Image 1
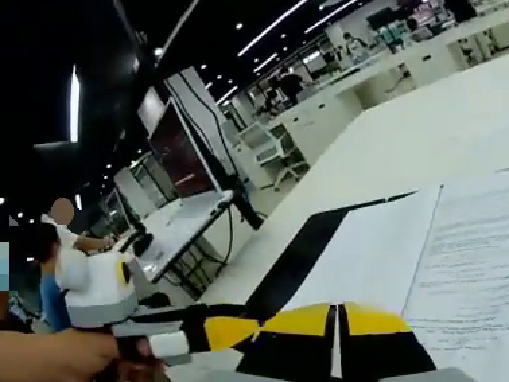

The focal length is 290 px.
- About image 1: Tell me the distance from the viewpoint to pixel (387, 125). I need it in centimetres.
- 77.5 cm
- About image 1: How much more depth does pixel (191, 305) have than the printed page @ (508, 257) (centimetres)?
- 11.7 cm
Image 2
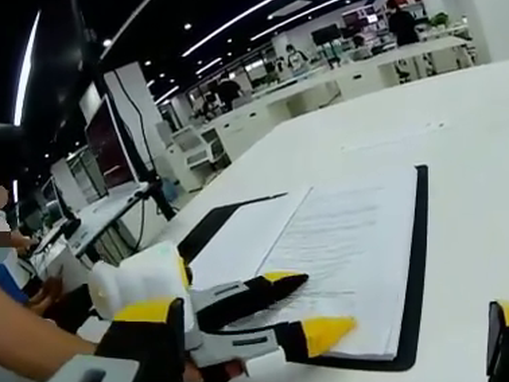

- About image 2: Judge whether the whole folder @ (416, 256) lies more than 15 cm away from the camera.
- yes
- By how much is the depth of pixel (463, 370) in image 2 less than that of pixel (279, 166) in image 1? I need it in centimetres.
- 354.7 cm
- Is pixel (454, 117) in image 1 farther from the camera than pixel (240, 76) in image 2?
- no
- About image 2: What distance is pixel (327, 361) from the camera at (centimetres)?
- 20.2 cm
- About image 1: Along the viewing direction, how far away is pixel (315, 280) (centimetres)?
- 39.0 cm
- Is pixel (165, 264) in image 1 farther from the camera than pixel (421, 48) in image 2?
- no
